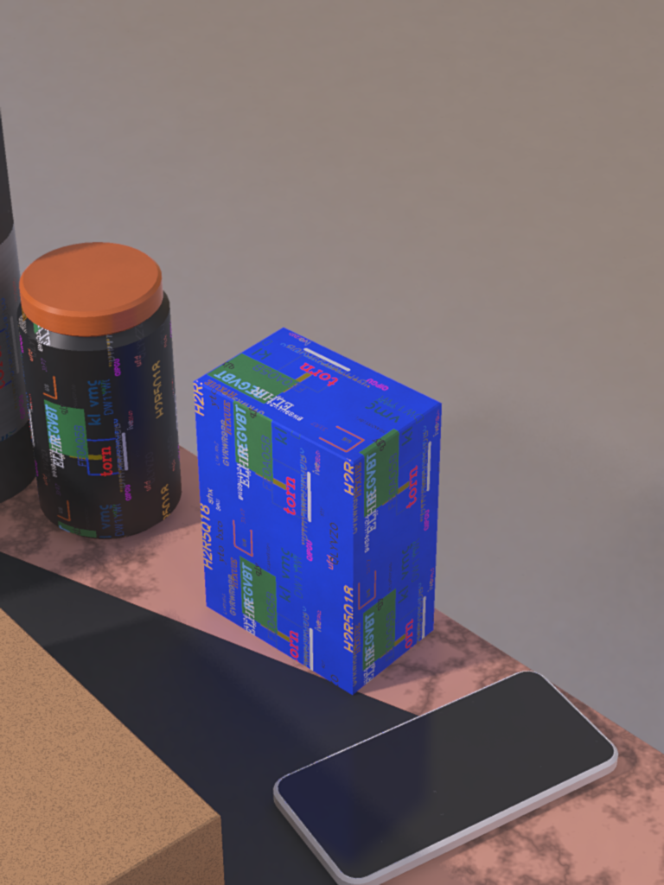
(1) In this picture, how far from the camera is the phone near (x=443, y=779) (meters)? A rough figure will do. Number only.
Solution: 0.86
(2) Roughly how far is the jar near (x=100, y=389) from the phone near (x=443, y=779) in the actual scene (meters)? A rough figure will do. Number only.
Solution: 0.26
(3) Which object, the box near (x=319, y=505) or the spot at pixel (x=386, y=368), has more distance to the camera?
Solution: spot at pixel (x=386, y=368)
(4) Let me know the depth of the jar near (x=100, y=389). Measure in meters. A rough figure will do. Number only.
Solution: 0.95
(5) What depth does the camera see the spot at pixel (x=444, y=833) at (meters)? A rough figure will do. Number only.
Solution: 0.84
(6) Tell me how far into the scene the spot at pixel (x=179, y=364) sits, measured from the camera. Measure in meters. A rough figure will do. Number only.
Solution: 2.73
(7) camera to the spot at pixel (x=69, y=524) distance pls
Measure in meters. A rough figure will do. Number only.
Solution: 1.01
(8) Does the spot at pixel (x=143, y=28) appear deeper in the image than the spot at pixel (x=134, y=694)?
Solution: Yes.
